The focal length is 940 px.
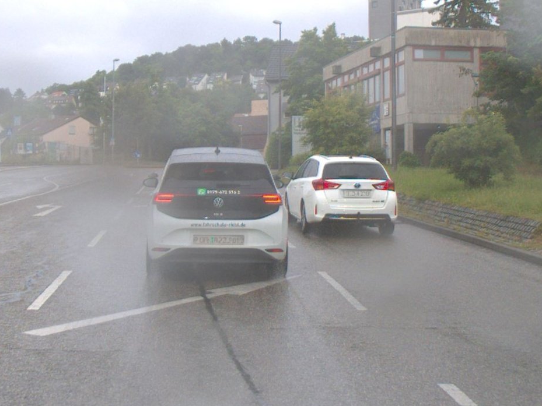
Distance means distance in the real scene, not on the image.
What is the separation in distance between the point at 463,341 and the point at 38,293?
464cm

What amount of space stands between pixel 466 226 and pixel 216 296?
8882 mm

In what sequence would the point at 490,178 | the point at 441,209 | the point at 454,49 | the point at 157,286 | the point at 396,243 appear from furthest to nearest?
1. the point at 454,49
2. the point at 490,178
3. the point at 441,209
4. the point at 396,243
5. the point at 157,286

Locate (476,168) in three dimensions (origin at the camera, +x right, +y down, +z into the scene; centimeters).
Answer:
(489, -79, 2274)

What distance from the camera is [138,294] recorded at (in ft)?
34.0

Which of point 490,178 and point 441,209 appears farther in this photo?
point 490,178

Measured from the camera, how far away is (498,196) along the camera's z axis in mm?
18767

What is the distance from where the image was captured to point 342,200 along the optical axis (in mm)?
16875

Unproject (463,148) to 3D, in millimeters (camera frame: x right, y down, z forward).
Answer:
(4635, -1259, 23001)

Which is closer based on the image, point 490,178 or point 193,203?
point 193,203

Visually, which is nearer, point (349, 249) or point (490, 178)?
point (349, 249)

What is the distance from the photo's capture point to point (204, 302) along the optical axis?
10663mm

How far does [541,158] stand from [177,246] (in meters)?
27.5

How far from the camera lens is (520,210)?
55.7 feet

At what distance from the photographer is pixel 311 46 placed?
68.7 m

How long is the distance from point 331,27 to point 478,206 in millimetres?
52286

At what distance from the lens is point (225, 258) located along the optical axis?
35.8 feet

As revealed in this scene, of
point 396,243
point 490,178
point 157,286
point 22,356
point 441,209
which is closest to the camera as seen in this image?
point 22,356

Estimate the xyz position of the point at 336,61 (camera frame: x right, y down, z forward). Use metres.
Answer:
(4.33, -9.00, 62.61)

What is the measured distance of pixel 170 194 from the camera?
10875mm

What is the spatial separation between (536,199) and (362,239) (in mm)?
3260

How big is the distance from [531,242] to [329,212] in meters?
3.56

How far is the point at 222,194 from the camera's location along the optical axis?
10910 mm
